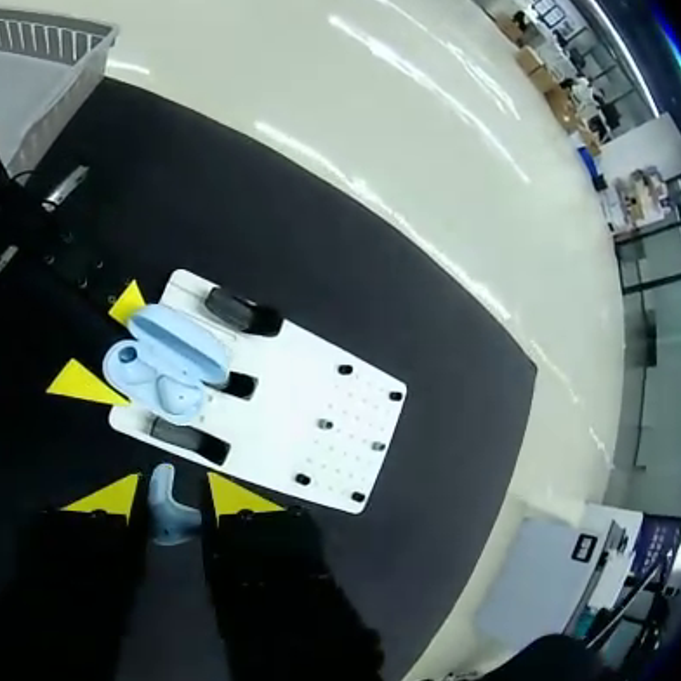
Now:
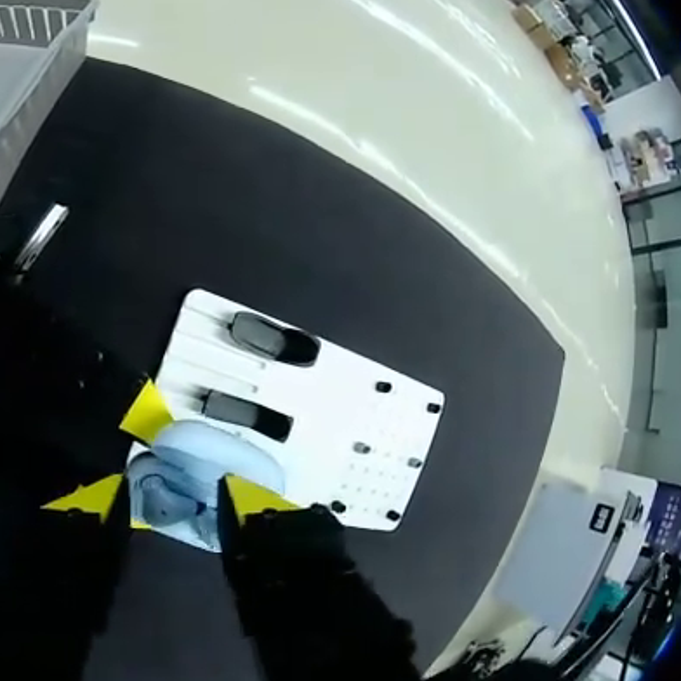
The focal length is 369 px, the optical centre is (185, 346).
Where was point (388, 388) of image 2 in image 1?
[349, 371]
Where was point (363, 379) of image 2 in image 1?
[326, 360]
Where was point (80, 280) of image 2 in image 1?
[84, 256]
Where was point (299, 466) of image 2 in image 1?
[264, 430]
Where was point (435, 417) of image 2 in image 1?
[397, 406]
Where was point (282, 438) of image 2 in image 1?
[246, 397]
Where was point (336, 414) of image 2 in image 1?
[300, 387]
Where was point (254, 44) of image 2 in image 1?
[247, 75]
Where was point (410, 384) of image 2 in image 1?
[372, 371]
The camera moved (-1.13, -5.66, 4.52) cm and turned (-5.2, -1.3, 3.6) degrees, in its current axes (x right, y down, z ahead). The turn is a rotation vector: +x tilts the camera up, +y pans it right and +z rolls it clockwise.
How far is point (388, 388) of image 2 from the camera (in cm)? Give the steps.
Match in image 1: (349, 371)
Lens distortion: too large to triangulate
Estimated depth ≈ 30.4 cm
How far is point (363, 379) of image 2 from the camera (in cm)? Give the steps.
Match in image 1: (326, 360)
Lens distortion: too large to triangulate
Estimated depth ≈ 30.7 cm
